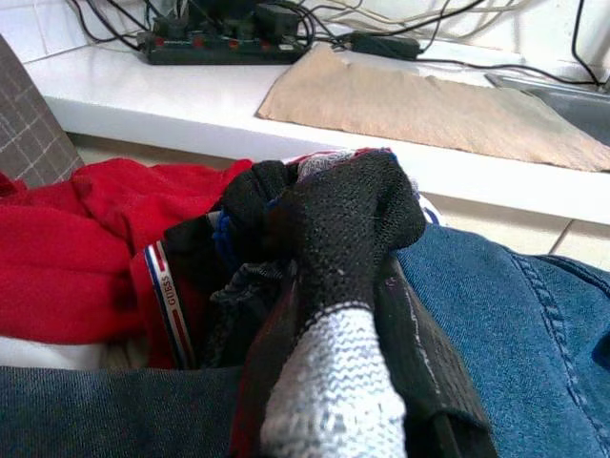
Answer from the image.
The camera sees pixel (121,187) at a depth of 265 mm.
The depth of pixel (30,280) is 195 mm.
Comparing pixel (258,96) and pixel (67,360), the more distant object is pixel (258,96).
